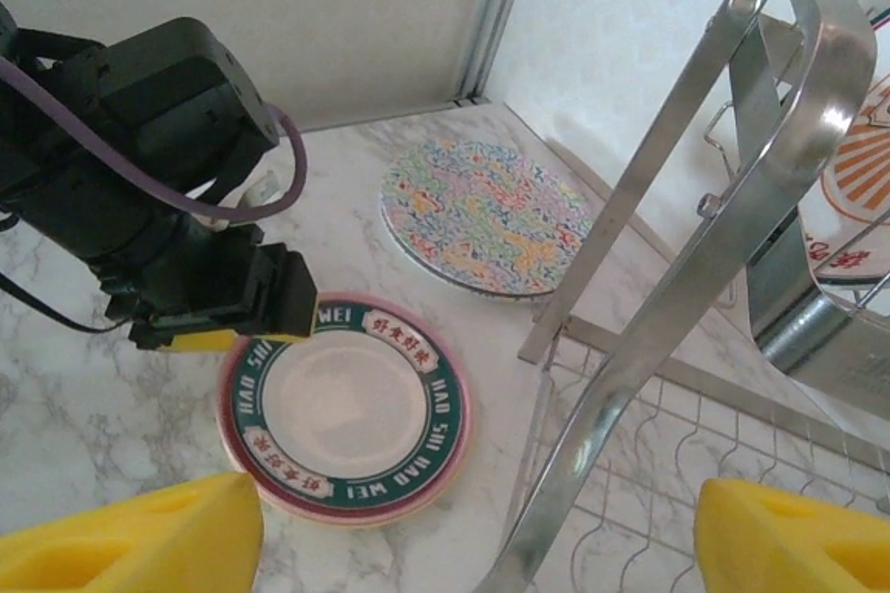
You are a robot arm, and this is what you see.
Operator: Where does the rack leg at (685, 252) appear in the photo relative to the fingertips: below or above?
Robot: The rack leg at (685, 252) appears above the fingertips in the photo.
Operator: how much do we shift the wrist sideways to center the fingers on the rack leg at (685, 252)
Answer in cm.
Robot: 7.6 centimeters to the right, approximately.
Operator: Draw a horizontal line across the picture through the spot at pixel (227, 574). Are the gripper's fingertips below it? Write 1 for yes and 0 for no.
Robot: 0.
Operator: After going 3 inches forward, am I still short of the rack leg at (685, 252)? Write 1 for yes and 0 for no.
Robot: 1
